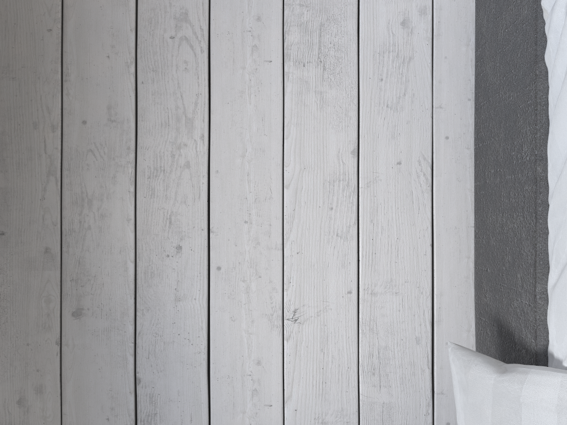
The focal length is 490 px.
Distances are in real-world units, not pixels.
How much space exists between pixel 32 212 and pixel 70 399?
17.5 inches

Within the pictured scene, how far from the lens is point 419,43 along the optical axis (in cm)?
114

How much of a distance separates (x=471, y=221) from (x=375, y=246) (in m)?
0.23

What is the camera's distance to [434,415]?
1.14m

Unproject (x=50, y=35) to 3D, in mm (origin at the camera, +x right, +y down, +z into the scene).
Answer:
(-543, -410, 1145)

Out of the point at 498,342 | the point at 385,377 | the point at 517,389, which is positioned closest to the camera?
the point at 517,389

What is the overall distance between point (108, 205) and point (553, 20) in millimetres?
954

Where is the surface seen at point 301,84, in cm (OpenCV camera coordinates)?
(4, -29, 115)

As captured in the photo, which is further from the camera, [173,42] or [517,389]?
[173,42]

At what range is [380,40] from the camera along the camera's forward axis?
1145 mm

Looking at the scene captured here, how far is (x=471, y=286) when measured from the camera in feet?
3.75

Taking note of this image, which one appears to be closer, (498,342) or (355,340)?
(498,342)

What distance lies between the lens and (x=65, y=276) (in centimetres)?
114

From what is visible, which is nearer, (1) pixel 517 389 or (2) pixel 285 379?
(1) pixel 517 389

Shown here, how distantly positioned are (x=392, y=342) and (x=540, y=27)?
715mm

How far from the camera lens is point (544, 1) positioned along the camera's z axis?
2.59 ft

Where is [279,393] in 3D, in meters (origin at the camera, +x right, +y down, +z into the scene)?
(-0.01, 0.42, 1.14)

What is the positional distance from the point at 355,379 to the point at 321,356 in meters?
0.09

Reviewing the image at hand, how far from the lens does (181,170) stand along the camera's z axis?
114 cm

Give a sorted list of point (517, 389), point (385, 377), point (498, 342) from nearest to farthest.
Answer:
1. point (517, 389)
2. point (498, 342)
3. point (385, 377)

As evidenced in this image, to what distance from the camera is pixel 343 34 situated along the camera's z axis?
114cm

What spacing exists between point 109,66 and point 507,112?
873mm

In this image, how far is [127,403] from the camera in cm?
114
